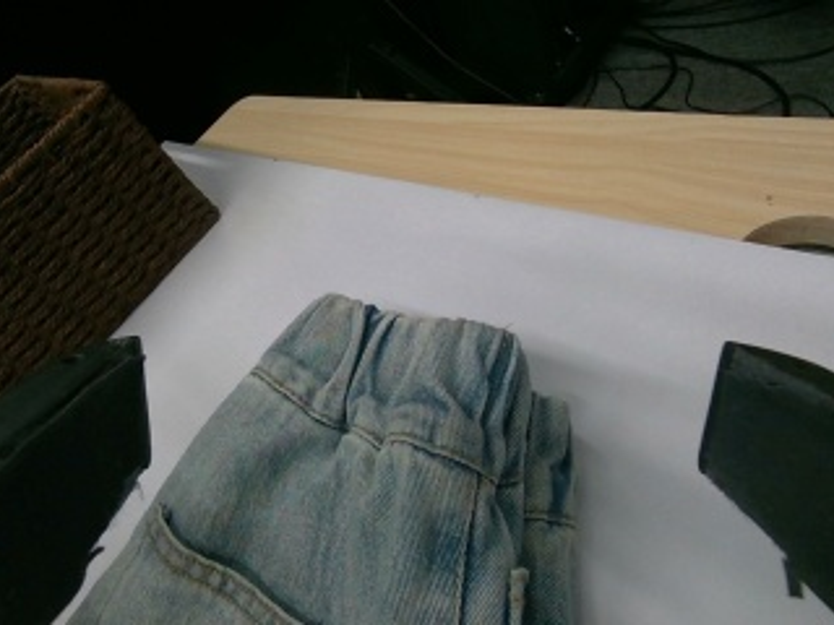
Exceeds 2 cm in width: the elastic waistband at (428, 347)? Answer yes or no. yes
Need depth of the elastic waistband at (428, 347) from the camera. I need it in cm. 17.7 cm
